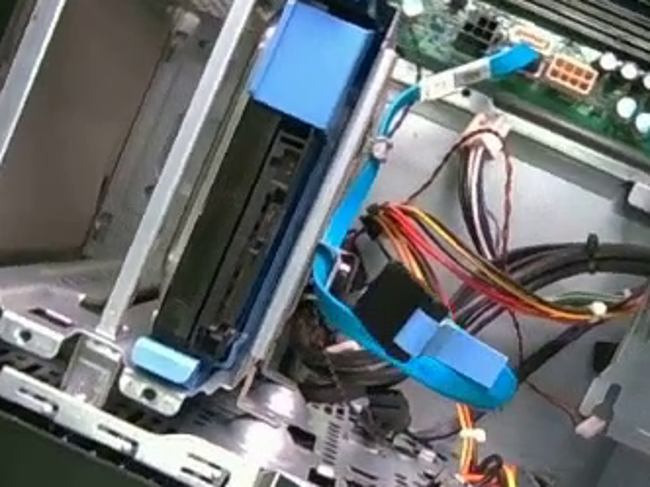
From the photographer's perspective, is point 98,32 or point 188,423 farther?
point 98,32

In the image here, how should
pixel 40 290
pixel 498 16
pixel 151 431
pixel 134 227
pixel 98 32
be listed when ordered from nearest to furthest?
pixel 151 431 → pixel 40 290 → pixel 98 32 → pixel 498 16 → pixel 134 227

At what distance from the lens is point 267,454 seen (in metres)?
0.20

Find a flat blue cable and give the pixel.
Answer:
(429, 345)

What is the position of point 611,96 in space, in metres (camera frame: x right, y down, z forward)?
(0.120, -0.061, 0.330)

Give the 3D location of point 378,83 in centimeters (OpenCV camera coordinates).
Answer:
(1.4, -4.2, 20.6)

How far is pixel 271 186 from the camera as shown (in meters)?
0.20

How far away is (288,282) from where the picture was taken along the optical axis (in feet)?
0.68

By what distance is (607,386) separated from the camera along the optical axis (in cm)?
29.1

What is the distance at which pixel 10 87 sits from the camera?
0.19m

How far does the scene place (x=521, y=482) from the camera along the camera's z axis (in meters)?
0.33

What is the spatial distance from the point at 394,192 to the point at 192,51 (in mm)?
112

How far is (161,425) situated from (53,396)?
0.03m

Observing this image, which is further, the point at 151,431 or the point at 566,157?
the point at 566,157

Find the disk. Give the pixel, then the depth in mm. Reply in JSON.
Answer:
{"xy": [261, 229], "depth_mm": 202}

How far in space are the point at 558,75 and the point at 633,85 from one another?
0.03 m

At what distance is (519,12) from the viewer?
331 millimetres

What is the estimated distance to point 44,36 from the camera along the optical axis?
0.19m

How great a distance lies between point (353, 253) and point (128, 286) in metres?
0.14
